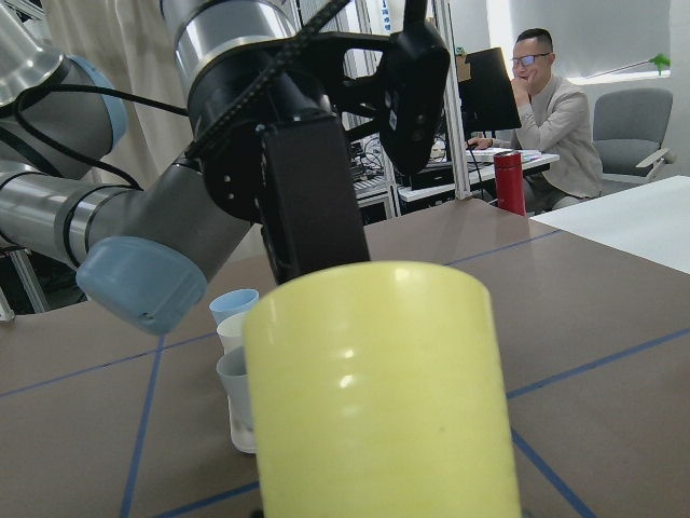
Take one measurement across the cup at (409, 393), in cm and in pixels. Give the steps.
Real size ≈ 6.2 cm
Edges: (254, 410), (502, 383)
Size in the image = sqrt((502 - 254)^2 + (410 - 383)^2) = 249 px
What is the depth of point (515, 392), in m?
0.57
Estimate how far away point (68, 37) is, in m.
1.51
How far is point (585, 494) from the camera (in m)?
0.42
